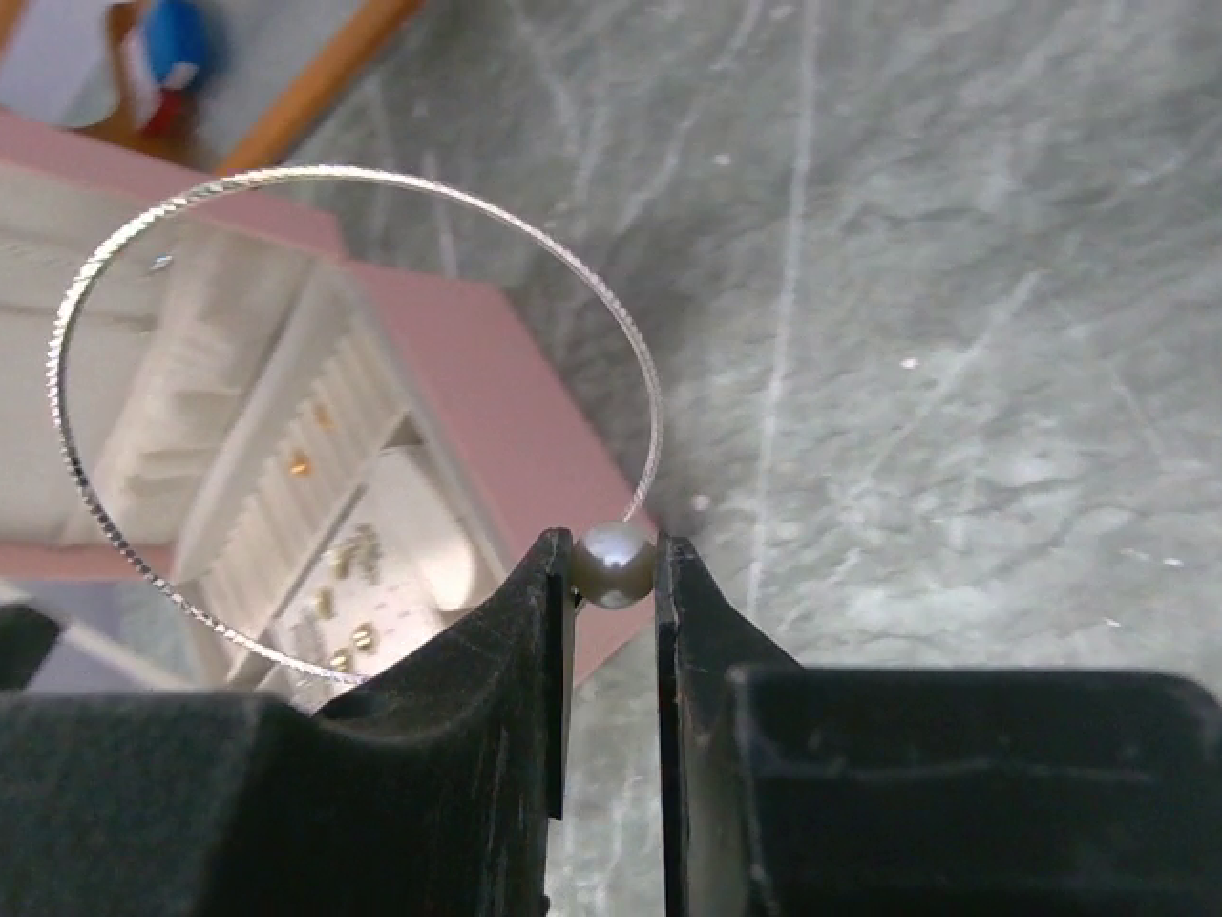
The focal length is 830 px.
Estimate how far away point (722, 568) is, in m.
0.323
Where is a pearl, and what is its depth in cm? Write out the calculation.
Location: (613, 553)
Edges: (613, 522), (613, 608)
Span in pixels = 608 − 522 = 86 px
Actual span ≈ 1.4 cm
Distance from the camera = focal length × actual span ÷ span in pixels = 830 × 1.4 ÷ 86 = 13.5 cm
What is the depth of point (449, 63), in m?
0.411
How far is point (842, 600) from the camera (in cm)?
29.2
